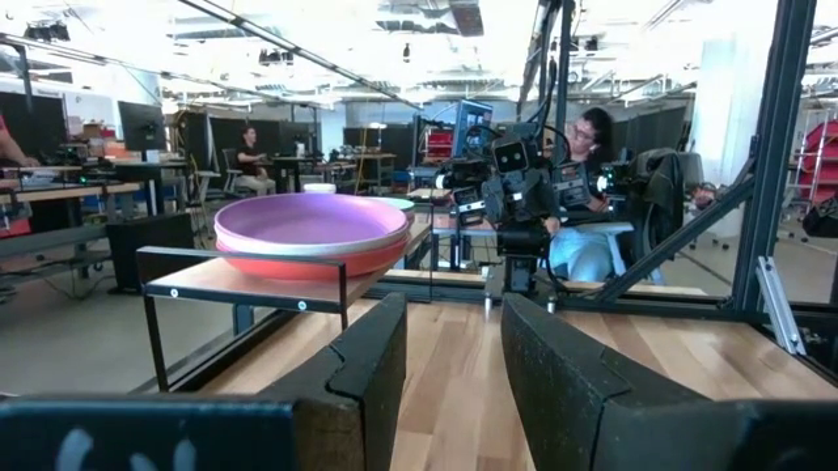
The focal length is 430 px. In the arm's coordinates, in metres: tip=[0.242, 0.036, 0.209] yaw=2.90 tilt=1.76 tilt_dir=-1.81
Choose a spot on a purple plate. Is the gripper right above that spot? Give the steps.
Purple plate: at (295, 223)
Where the gripper would land: below the image
Gap right in the image ≈ -0.156 m
Gap up in the image ≈ 0.370 m
Image right, in the arm's axes = (cos(yaw), sin(yaw)) = (cos(2.90), sin(2.90)) = (-0.971, 0.239)
Image up, in the arm's axes = (-sin(yaw), cos(yaw)) = (-0.239, -0.971)
Move = gap right × image right + gap up × image up = -0.156 × (-0.971, 0.239) + 0.370 × (-0.239, -0.971) = (0.063, -0.397) m
New position = tip + move = (0.242, 0.036) + (0.063, -0.397) = (0.305, -0.361) m
Length of the move = √(0.063² + (-0.397)²) = 0.402 m
Lined up (within 0.02 m)? 0.402 ≥ 0.02, so no
